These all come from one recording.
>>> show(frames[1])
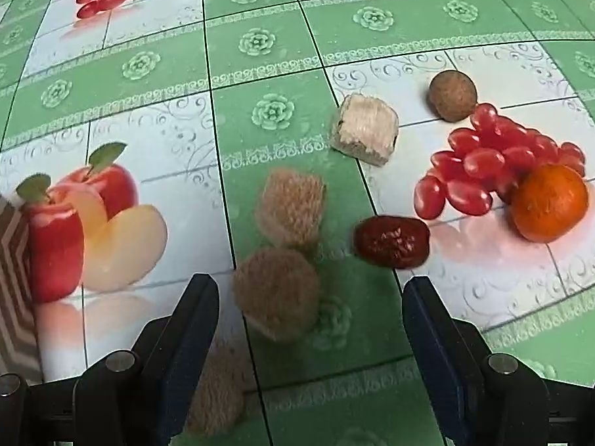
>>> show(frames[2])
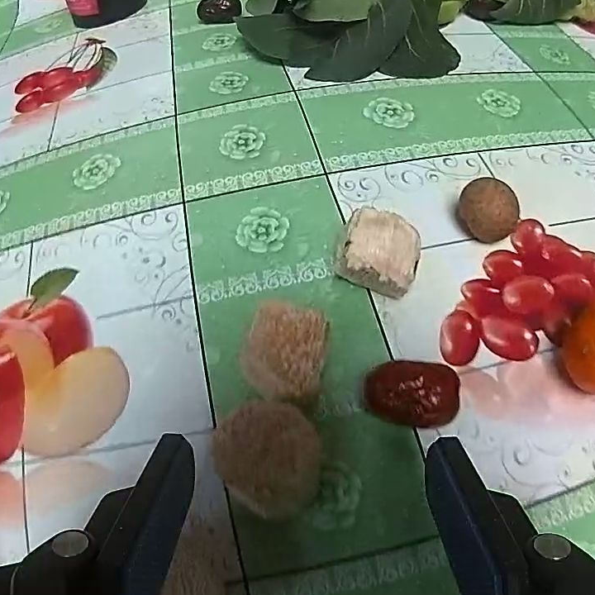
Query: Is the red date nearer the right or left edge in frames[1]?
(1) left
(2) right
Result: (2)
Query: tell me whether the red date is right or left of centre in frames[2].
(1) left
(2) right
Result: (2)
